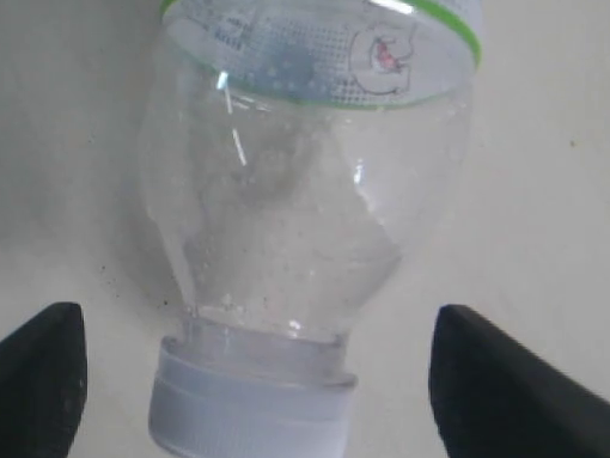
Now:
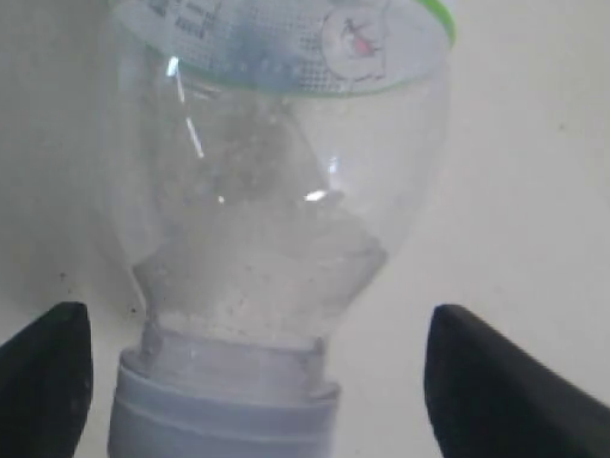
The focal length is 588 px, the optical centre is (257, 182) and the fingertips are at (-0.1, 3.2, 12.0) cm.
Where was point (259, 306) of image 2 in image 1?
[289, 301]
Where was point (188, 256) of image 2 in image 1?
[226, 254]
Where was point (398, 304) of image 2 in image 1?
[412, 306]
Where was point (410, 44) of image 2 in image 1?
[436, 63]
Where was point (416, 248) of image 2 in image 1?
[432, 254]
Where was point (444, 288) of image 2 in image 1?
[454, 292]
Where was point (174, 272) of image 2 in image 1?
[213, 266]
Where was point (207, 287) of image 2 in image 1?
[242, 282]
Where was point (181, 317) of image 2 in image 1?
[218, 308]
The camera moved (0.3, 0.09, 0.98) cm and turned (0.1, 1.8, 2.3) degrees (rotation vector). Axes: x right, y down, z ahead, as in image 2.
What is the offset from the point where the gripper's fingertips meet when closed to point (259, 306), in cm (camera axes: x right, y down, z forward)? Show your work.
Match in image 1: (289, 301)
Lens distortion: small
Corrected for the turn = (289, 301) rotated by (-0.1, -1.8, -2.3) degrees = (275, 301)
Shift in x = 275 - 259 = 16 px
Pixels from centre = 275 - 257 = 18 px
Depth = (focal length * move right - pixels from centre * move ahead) / shift = (588 * 0.3 - 18 * 0.98) / 16 = (176.4 - 17.64) / 16 = 158.76 / 16 = 9.9 cm
Right of the camera = (x - centre x) * depth / focal length = (259 - 257) * 9.9 / 588 = 0.0 cm
Down from the camera = (y - centre y) * depth / focal length = (306 - 182) * 9.9 / 588 = 2.1 cm
Offset = (right, down, depth) - fingertips = (0.0, 2.1, 9.9) - (-0.1, 3.2, 12.0) = (0.1, -1.1, -2.1) cm
Would closing now pinch that exact spot? maybe
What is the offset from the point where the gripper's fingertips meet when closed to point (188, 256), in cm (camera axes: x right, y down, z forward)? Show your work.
Match in image 1: (226, 254)
Lens distortion: small
Corrected for the turn = (226, 254) rotated by (-0.1, -1.8, -2.3) degrees = (210, 257)
Shift in x = 210 - 188 = 22 px
Pixels from centre = 210 - 257 = -47 px
Depth = (focal length * move right - pixels from centre * move ahead) / shift = (588 * 0.3 - (-47) * 0.98) / 22 = (176.4 - (-46.06)) / 22 = 222.46 / 22 = 10.1 cm
Right of the camera = (x - centre x) * depth / focal length = (188 - 257) * 10.1 / 588 = -1.2 cm
Down from the camera = (y - centre y) * depth / focal length = (256 - 182) * 10.1 / 588 = 1.3 cm
Offset = (right, down, depth) - fingertips = (-1.2, 1.3, 10.1) - (-0.1, 3.2, 12.0) = (-1.1, -1.9, -1.9) cm
Would closing now pinch that exact spot? no
